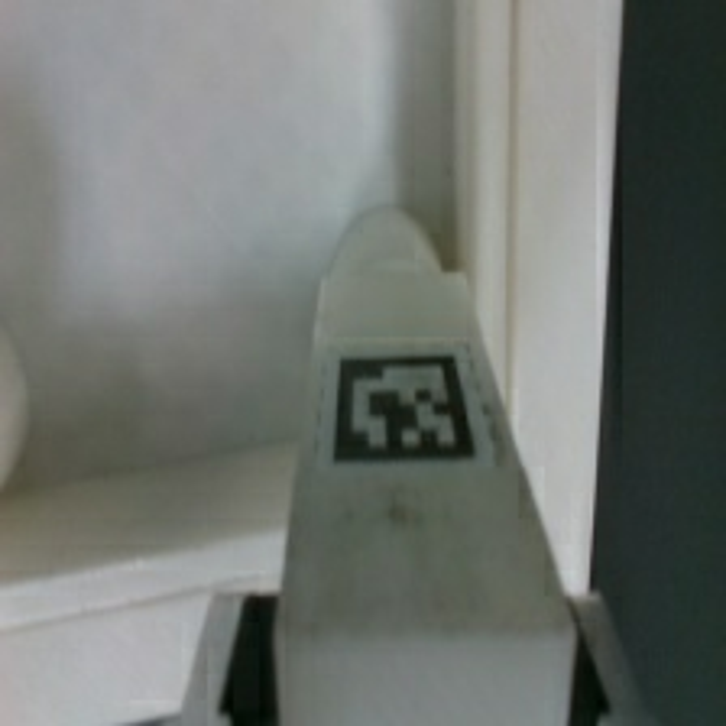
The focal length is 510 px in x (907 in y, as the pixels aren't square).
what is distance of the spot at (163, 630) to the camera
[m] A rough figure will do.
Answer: 0.13 m
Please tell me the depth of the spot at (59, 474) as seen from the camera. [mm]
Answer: 146 mm
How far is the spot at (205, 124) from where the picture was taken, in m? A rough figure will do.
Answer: 0.13 m
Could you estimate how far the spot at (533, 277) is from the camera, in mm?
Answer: 113 mm
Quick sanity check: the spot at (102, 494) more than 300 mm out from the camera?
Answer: nope
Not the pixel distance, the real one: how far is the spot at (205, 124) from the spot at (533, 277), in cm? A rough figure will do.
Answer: 8 cm
